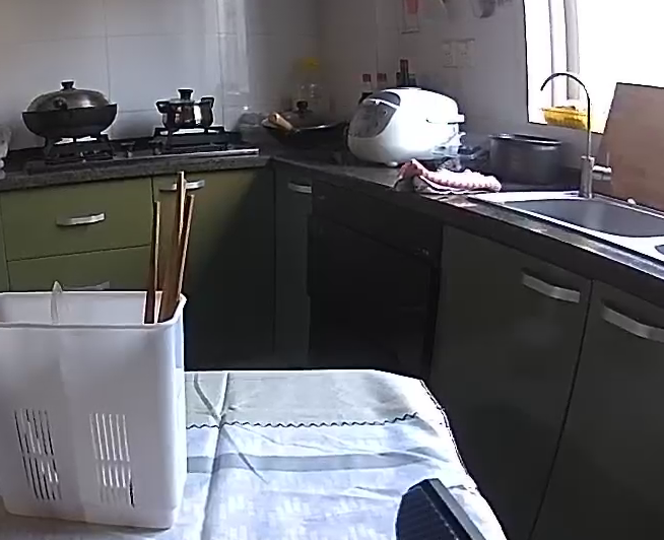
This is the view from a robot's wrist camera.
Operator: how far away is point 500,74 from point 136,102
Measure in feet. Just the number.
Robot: 4.4
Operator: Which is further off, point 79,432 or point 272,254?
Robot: point 272,254
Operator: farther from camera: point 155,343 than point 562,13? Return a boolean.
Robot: False
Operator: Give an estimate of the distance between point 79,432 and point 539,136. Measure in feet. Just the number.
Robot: 5.2
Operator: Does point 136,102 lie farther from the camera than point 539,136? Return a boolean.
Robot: True
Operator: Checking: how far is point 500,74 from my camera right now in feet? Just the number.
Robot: 5.9
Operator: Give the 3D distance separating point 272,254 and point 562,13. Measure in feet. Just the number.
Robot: 4.1
